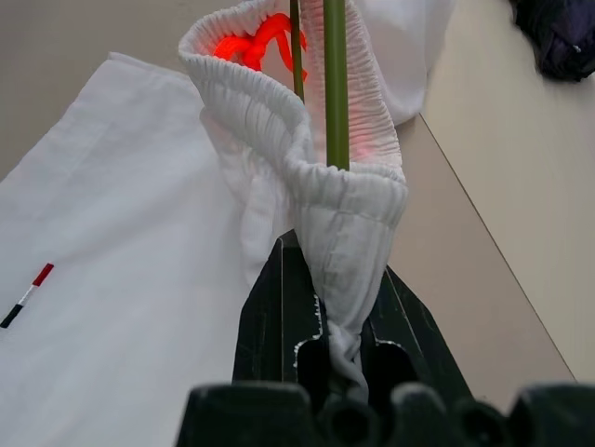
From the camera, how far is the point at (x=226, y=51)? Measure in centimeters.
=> 12.7 cm
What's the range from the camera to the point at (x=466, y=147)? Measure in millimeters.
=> 319 mm
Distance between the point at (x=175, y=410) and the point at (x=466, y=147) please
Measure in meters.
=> 0.294 m
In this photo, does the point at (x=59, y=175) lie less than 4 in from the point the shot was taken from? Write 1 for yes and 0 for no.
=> 0
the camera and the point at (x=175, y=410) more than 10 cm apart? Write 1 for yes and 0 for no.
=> 1
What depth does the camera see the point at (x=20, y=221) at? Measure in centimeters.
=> 20.4 cm
